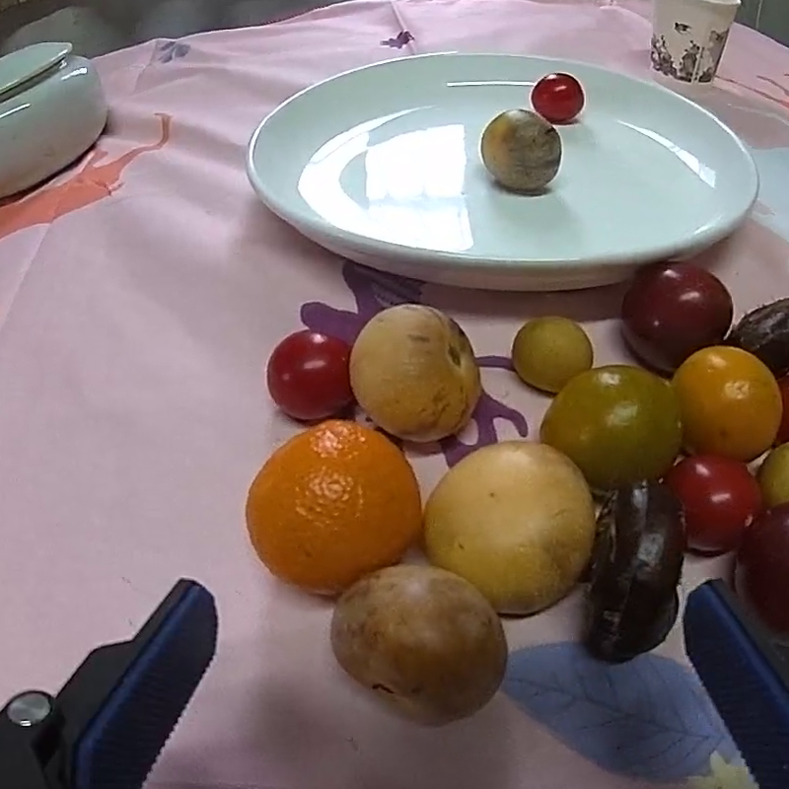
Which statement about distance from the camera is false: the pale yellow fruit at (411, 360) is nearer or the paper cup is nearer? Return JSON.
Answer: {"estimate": "the paper cup is nearer"}
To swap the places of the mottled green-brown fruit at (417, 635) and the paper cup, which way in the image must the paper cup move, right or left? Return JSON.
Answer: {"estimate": "left"}
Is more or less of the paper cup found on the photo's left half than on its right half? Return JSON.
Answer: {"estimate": "less"}
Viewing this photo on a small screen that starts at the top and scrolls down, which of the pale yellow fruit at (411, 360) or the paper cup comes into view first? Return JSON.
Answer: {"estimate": "the paper cup"}
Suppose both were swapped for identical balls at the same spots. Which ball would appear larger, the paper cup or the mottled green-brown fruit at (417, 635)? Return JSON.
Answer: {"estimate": "the mottled green-brown fruit"}
